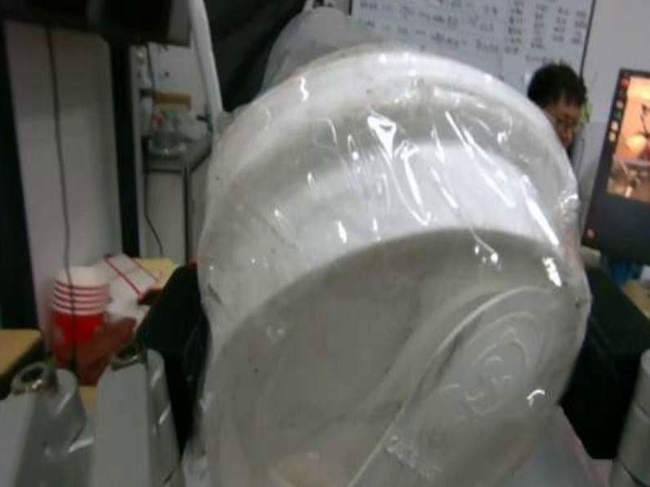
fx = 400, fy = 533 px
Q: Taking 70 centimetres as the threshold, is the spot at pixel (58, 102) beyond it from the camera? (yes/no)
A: Yes.
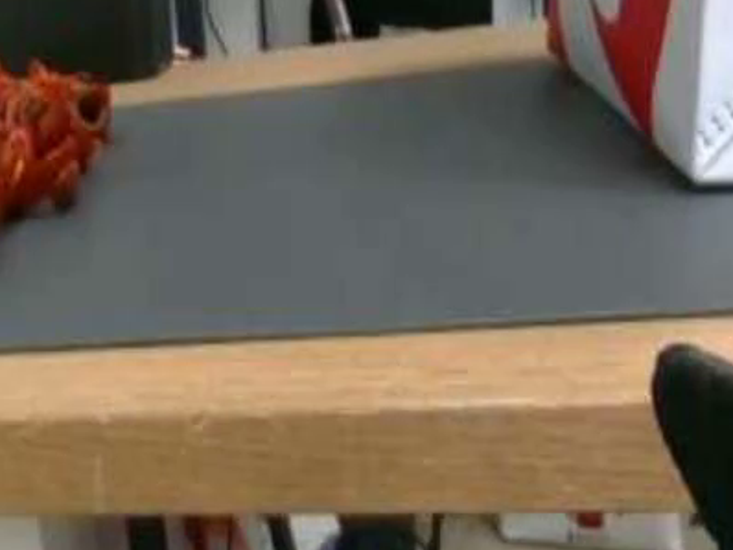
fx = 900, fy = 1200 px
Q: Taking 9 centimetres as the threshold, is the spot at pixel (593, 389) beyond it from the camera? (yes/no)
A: Yes.
